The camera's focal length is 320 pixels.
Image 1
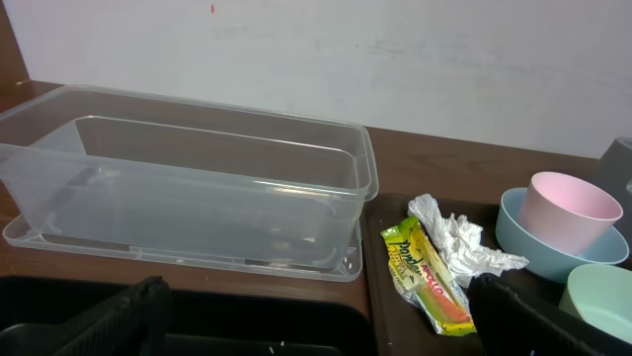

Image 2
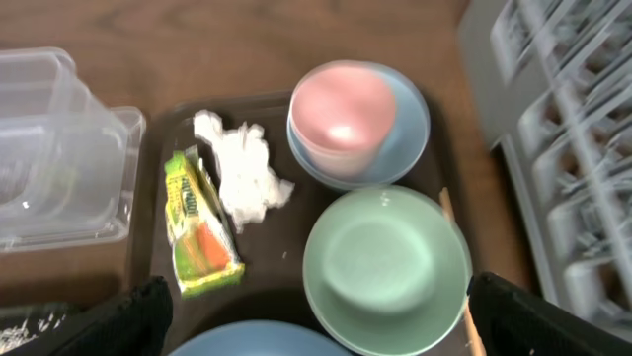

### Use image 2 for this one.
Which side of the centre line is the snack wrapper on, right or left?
left

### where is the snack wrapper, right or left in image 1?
right

